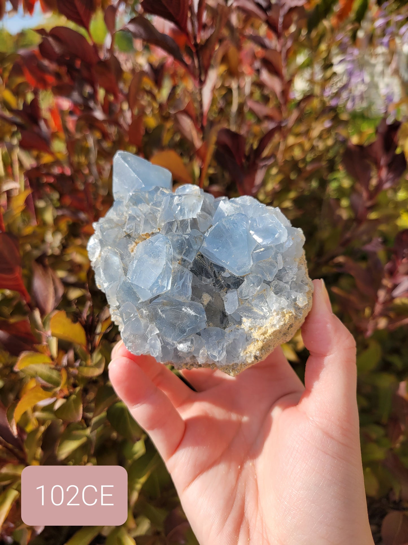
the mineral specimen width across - 9 cm
